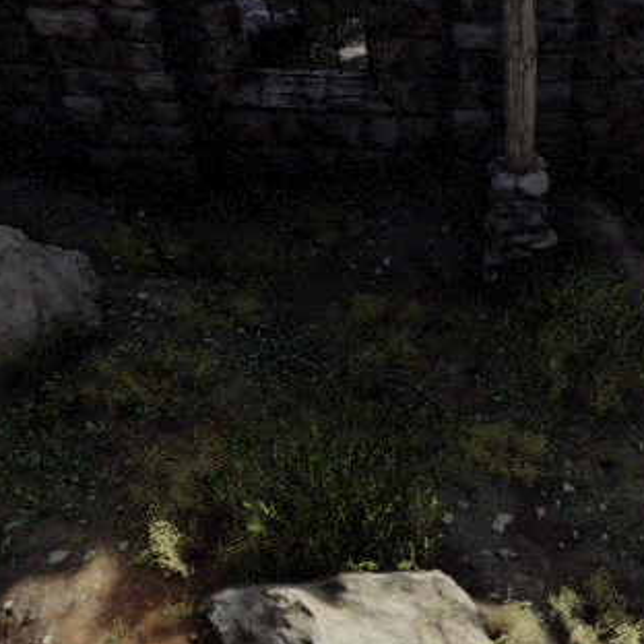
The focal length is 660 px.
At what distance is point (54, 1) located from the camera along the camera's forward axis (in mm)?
8053

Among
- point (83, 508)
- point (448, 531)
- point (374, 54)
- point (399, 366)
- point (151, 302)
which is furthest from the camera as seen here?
point (374, 54)

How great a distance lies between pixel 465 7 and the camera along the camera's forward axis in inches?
283

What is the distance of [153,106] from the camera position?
863cm

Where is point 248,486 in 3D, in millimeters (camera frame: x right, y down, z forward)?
(-490, 1201, 4915)

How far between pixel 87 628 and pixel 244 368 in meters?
2.50

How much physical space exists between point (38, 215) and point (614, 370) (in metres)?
6.44

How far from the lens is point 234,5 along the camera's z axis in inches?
325

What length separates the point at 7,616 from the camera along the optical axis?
4477 millimetres

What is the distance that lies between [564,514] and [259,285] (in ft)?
12.4

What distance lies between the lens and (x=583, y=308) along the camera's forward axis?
609 centimetres

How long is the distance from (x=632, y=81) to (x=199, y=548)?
23.1ft

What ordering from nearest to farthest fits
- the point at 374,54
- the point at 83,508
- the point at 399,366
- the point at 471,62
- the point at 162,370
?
the point at 83,508
the point at 162,370
the point at 399,366
the point at 471,62
the point at 374,54

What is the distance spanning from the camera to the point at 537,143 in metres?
7.99

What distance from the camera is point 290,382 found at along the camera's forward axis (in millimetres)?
6079

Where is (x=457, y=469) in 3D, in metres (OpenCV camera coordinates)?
(1.15, 1.23, 5.34)

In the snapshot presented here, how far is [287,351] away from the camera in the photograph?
6.58 metres

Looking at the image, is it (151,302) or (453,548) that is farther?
(151,302)

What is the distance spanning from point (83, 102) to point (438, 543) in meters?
6.89

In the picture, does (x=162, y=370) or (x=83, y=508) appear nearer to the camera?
(x=83, y=508)

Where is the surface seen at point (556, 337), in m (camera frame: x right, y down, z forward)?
(2.41, 0.16, 6.42)

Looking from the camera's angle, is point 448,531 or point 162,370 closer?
point 448,531

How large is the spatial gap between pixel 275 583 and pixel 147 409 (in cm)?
195
